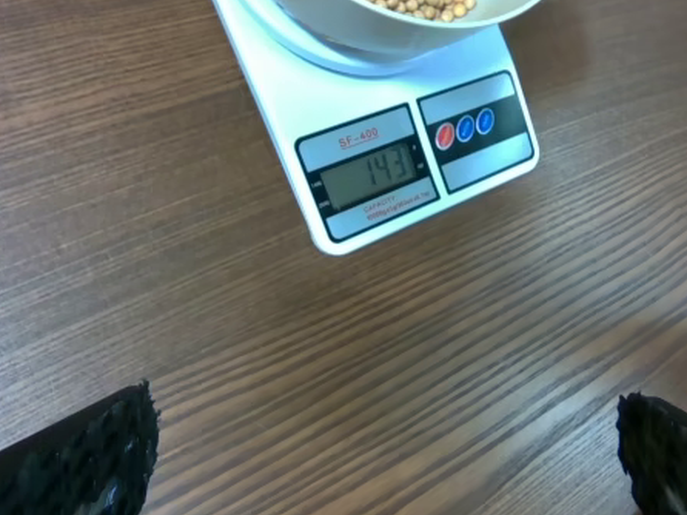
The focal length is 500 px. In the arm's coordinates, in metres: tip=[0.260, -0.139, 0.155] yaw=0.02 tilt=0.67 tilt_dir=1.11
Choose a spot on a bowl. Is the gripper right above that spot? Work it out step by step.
Bowl: pixel (353, 26)
Where the gripper would land: (280, 346)
Offset right in the image ≈ 0.013 m
Offset up in the image ≈ 0.131 m
Image right, in the arm's axes = (cos(yaw), sin(yaw)) = (cos(0.02), sin(0.02)) = (1.000, 0.020)
Image up, in the arm's axes = (-sin(yaw), cos(yaw)) = (-0.020, 1.000)
Move = offset right × image right + offset up × image up = 0.013 × (1.000, 0.020) + 0.131 × (-0.020, 1.000) = (0.010, 0.131) m
New position = tip + move = (0.260, -0.139) + (0.010, 0.131) = (0.270, -0.008) m
Distance to move = √(0.010² + 0.131²) = 0.131 m
Lined up (within 0.02 m)? 0.131 ≥ 0.02, so no
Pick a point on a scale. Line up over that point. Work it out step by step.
Scale: pixel (415, 162)
Where the gripper would land: (280, 346)
Offset right in the image ≈ 0.065 m
Offset up in the image ≈ 0.098 m
Image right, in the arm's axes = (cos(yaw), sin(yaw)) = (cos(0.02), sin(0.02)) = (1.000, 0.020)
Image up, in the arm's axes = (-sin(yaw), cos(yaw)) = (-0.020, 1.000)
Move = offset right × image right + offset up × image up = 0.065 × (1.000, 0.020) + 0.098 × (-0.020, 1.000) = (0.063, 0.099) m
New position = tip + move = (0.260, -0.139) + (0.063, 0.099) = (0.323, -0.040) m
Distance to move = √(0.063² + 0.099²) = 0.117 m
Lined up before the move (within 0.02 m)? 0.117 ≥ 0.02, so no
